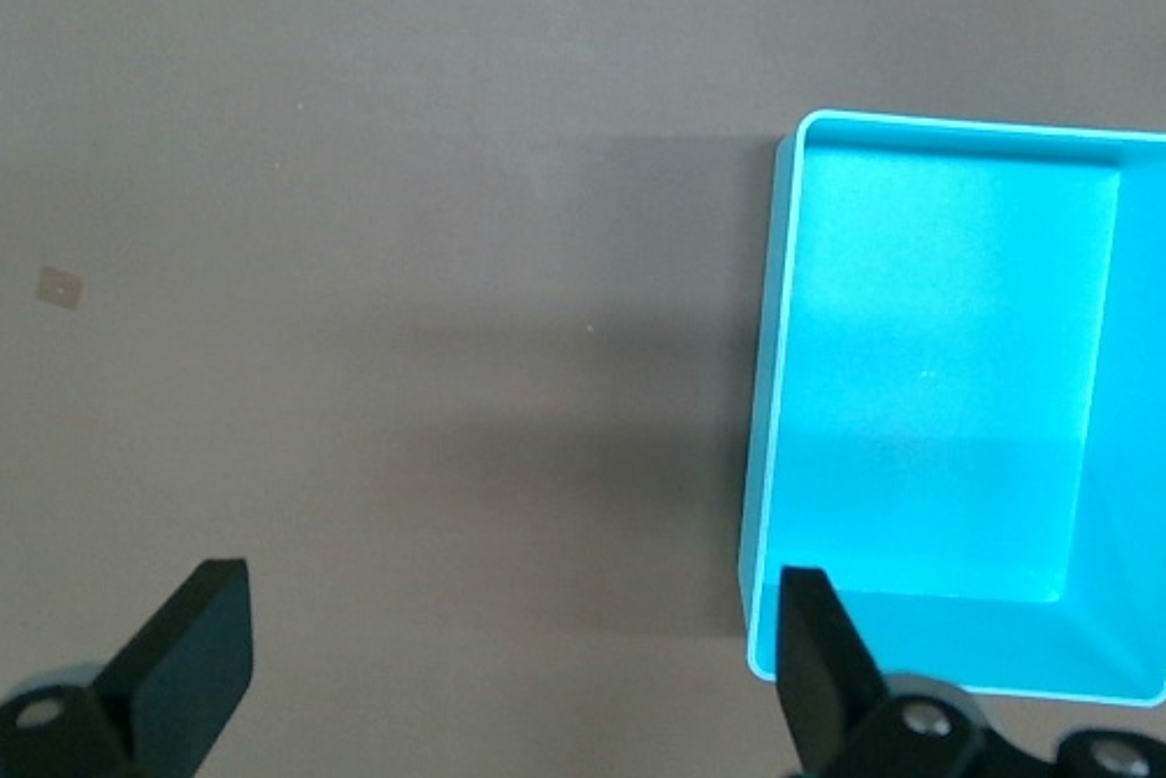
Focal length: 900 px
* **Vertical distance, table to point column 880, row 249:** 0.0 cm
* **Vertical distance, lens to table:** 58.5 cm
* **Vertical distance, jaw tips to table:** 42.7 cm
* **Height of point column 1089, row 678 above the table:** 9.1 cm
